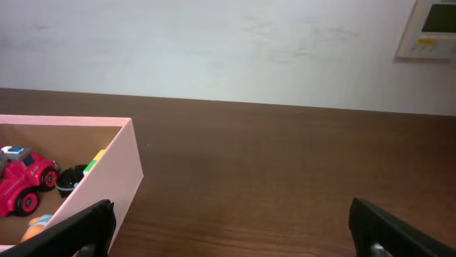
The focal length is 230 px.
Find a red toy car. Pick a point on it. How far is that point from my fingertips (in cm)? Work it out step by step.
Where the fingertips would meet: at (225, 212), depth ≈ 9.5 cm
Red toy car: at (29, 170), depth ≈ 29.7 cm
Forward = object depth − fingertip depth = 29.7 − 9.5 = 20.2 cm
Right of the fingertips ≈ -25.5 cm
Down from the fingertips ≈ 2.1 cm
Total distance = √(forward² + right² + down²) = √(20.2² + (-25.5)² + 2.1²) = 32.6 cm
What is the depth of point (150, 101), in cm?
60.9
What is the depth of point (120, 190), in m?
0.284
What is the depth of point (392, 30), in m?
0.497
